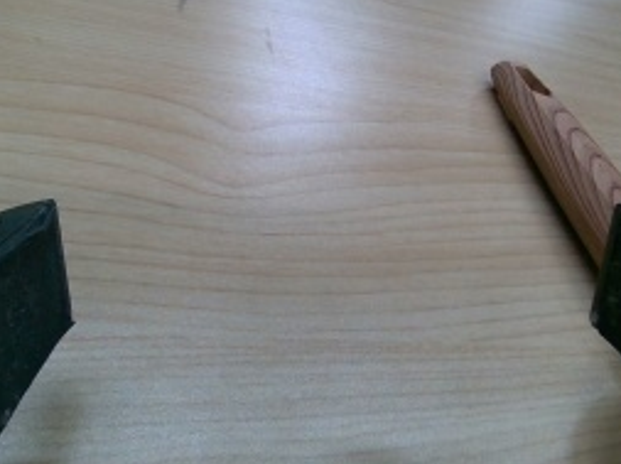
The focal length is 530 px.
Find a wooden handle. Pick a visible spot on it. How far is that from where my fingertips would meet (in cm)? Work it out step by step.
Where the fingertips would meet: pixel (320, 246), depth ≈ 11.4 cm
Wooden handle: pixel (587, 182), depth ≈ 17.0 cm
Forward = object depth − fingertip depth = 17.0 − 11.4 = 5.6 cm
Right of the fingertips ≈ 9.0 cm
Down from the fingertips ≈ -1.7 cm
Total distance = √(forward² + right² + down²) = √(5.6² + 9.0² + (-1.7)²) = 10.7 cm
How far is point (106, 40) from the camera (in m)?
0.18
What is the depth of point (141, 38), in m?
0.19
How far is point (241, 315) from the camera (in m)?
0.13
